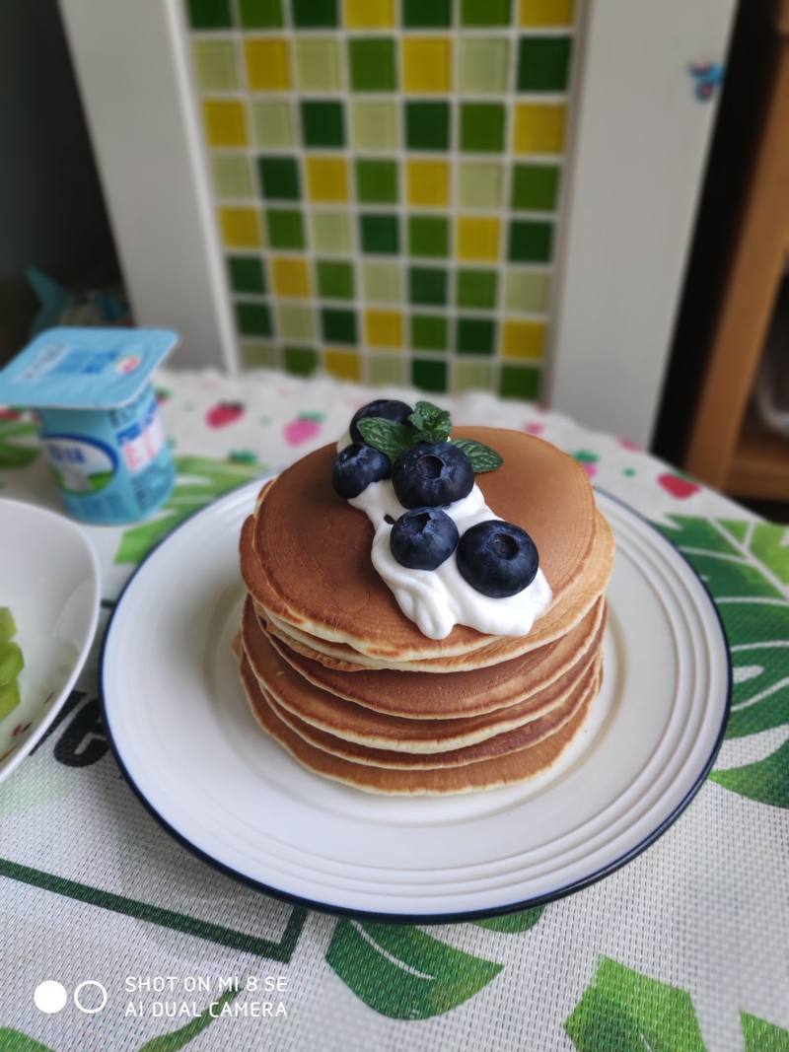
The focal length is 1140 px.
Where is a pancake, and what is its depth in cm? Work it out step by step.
Pixel: (412, 779)
Edges: (257, 722), (551, 766)
Size in the image = sqrt((551 - 257)^2 + (766 - 722)^2) = 297 px
Actual size: about 8.6 cm
Depth = focal length * actual size / size in the image = 1140 * 8.6 / 297 = 33.0 cm
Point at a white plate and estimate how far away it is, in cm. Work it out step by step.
Pixel: (409, 836)
Edges: (110, 736), (712, 756)
Size in the image = sqrt((712 - 110)^2 + (756 - 736)^2) = 602 px
Actual size: about 17.5 cm
Depth = focal length * actual size / size in the image = 1140 * 17.5 / 602 = 33.1 cm
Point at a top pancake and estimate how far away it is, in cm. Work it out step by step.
Pixel: (342, 544)
Edges: (245, 579), (592, 503)
Size in the image = sqrt((592 - 245)^2 + (579 - 503)^2) = 355 px
Actual size: about 10.3 cm
Depth = focal length * actual size / size in the image = 1140 * 10.3 / 355 = 33.1 cm
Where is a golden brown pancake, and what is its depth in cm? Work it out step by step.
Pixel: (429, 685)
Edges: (258, 675), (597, 647)
Size in the image = sqrt((597 - 258)^2 + (675 - 647)^2) = 340 px
Actual size: about 9.6 cm
Depth = focal length * actual size / size in the image = 1140 * 9.6 / 340 = 32.2 cm
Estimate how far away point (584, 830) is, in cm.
31.2
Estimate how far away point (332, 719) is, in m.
0.325
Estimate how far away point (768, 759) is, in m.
0.348
